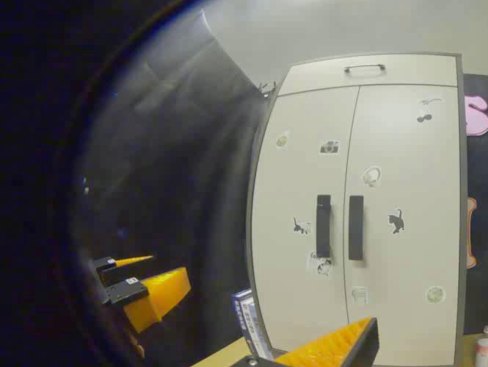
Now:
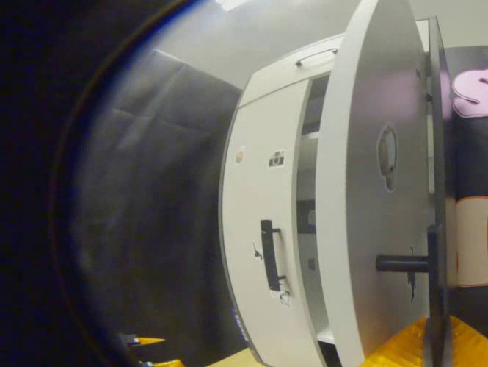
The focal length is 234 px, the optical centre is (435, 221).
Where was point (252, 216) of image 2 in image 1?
[321, 196]
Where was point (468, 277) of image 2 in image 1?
hidden
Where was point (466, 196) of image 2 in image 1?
hidden
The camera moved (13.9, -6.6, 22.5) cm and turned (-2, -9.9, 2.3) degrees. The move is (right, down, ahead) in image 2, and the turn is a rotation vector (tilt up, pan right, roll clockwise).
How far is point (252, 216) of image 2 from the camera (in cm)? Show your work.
Same point in image 1: (321, 196)
Lens distortion: too large to triangulate
Depth ≈ 32.1 cm
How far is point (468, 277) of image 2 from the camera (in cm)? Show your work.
Same point in image 1: hidden, so can't triangulate
Depth ≈ 71.9 cm
